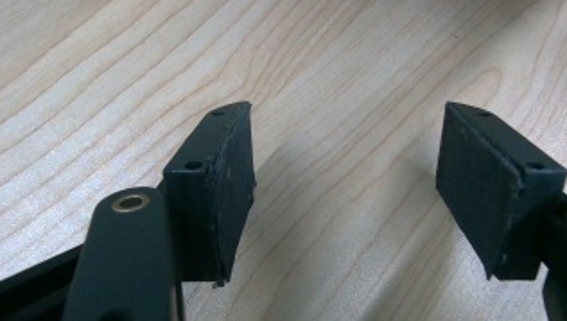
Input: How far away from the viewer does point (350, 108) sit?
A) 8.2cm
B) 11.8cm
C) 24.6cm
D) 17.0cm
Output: B) 11.8cm
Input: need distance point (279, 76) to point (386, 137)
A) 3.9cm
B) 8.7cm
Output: A) 3.9cm
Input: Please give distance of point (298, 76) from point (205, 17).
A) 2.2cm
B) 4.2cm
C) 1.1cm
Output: B) 4.2cm
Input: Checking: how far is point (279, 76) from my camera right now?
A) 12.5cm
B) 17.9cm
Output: A) 12.5cm
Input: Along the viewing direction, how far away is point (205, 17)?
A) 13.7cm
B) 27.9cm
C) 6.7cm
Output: A) 13.7cm
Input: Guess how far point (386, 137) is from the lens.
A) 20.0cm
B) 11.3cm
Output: B) 11.3cm
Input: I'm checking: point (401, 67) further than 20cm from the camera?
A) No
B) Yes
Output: A) No
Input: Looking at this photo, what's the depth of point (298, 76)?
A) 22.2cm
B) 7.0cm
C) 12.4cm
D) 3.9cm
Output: C) 12.4cm
